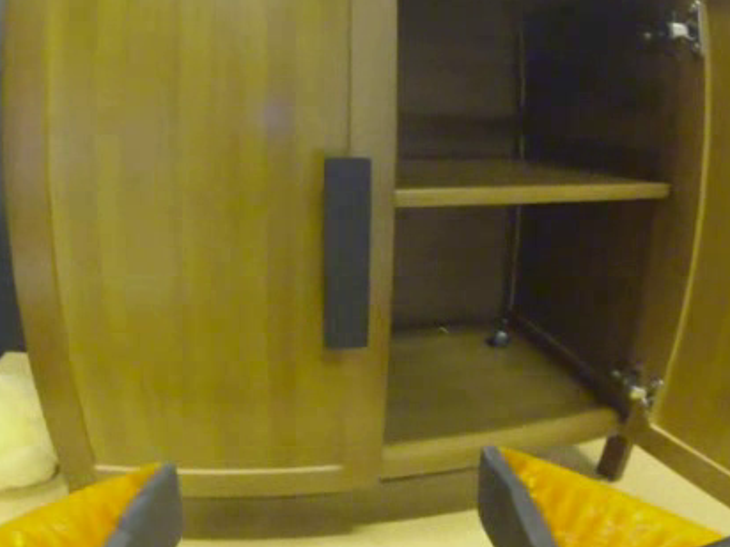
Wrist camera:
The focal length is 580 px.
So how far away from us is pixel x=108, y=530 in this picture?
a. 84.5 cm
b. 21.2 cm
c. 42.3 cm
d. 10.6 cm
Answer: d
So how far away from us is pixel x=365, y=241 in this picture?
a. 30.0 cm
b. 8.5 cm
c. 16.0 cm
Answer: a
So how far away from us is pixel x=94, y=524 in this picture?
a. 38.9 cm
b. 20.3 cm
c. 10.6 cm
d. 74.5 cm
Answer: c
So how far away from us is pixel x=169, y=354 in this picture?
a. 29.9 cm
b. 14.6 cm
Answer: a
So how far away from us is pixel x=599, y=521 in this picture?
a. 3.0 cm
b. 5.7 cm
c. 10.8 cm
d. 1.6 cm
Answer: c
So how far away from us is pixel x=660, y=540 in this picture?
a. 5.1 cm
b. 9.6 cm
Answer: b
